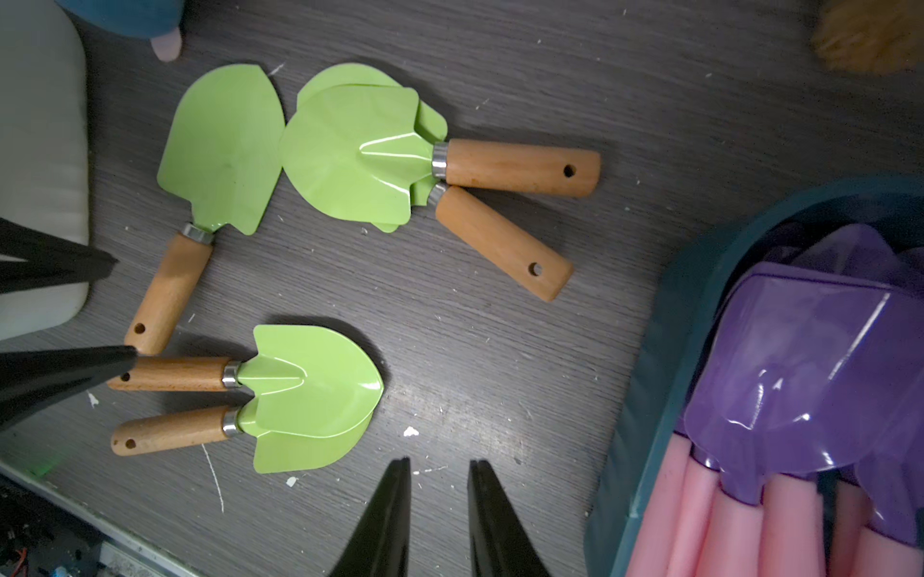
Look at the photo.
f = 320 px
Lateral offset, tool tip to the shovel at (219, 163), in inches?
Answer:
6.1 in left
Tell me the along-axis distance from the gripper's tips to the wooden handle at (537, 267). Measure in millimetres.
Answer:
About 88 mm
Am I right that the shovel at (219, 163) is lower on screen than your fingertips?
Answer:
No
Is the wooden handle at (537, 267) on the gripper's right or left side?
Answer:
Right
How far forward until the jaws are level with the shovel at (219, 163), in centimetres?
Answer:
About 16.7 cm
